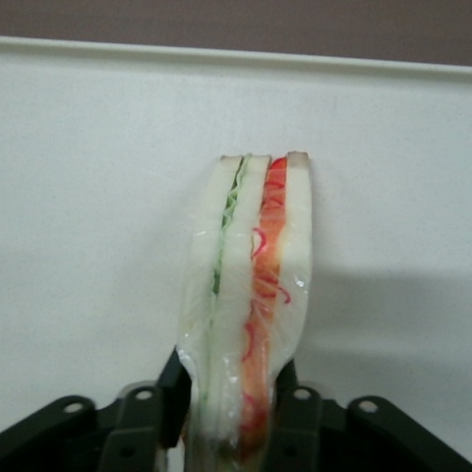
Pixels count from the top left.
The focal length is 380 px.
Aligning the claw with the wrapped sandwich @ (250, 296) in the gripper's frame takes 0.01 m to the right and 0.04 m up.
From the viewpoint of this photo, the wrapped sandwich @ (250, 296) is 0.13 m away.
